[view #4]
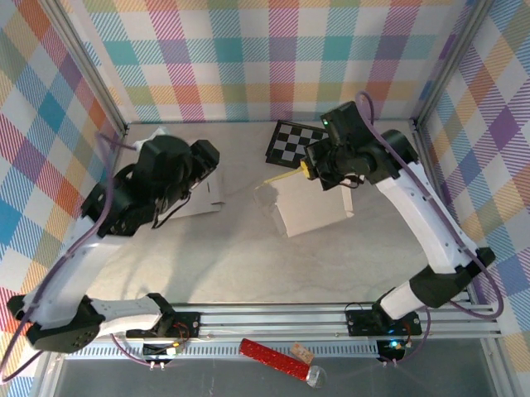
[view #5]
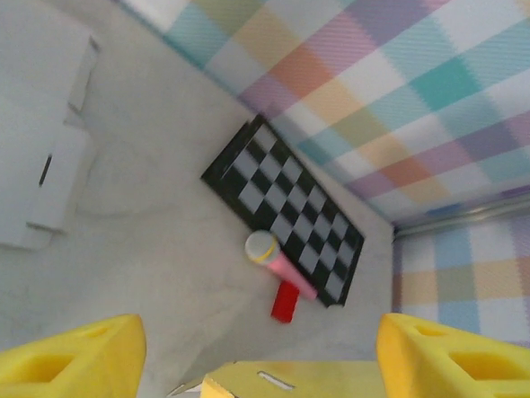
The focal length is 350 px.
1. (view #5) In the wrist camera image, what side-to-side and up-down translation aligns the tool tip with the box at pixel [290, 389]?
Jog 2.2 cm to the right and 15.4 cm down.
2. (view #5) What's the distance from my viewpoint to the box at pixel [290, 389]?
The box at pixel [290, 389] sits about 24.5 cm away.
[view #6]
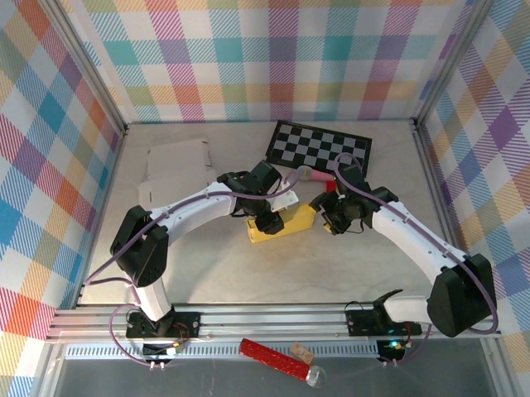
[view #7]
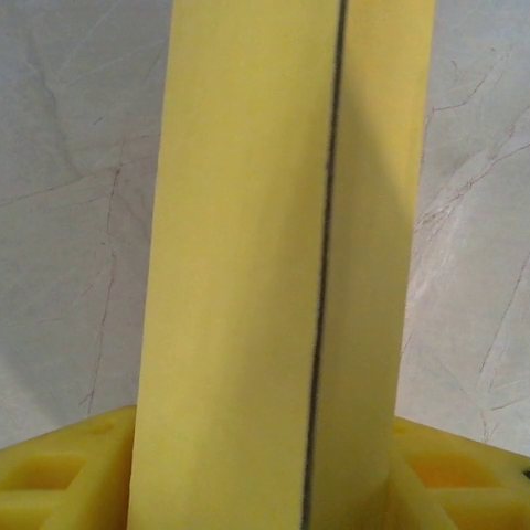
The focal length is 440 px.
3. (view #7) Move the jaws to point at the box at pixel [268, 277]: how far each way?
You'd go 0.3 cm to the right and 4.6 cm up.
